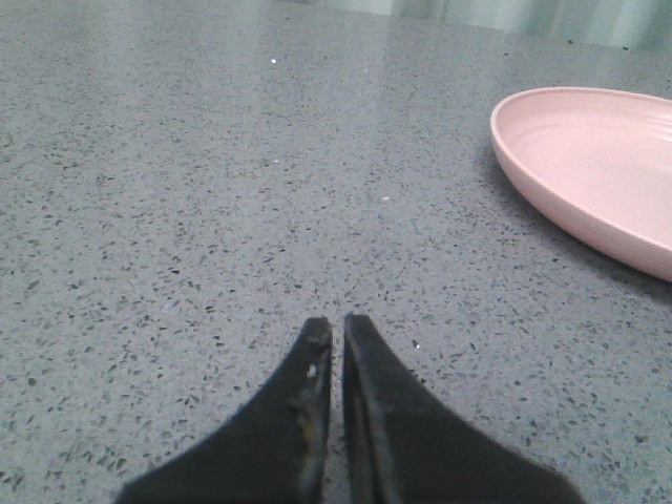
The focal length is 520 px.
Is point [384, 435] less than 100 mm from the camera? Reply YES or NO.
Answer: YES
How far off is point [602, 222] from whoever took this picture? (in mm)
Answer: It's roughly 214 mm from the lens.
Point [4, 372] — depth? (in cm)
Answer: Somewhere near 15.2 cm.
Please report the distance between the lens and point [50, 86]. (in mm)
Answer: Around 322 mm.
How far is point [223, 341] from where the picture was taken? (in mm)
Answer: Estimated at 172 mm.
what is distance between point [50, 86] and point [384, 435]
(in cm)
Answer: Roughly 33.4 cm.
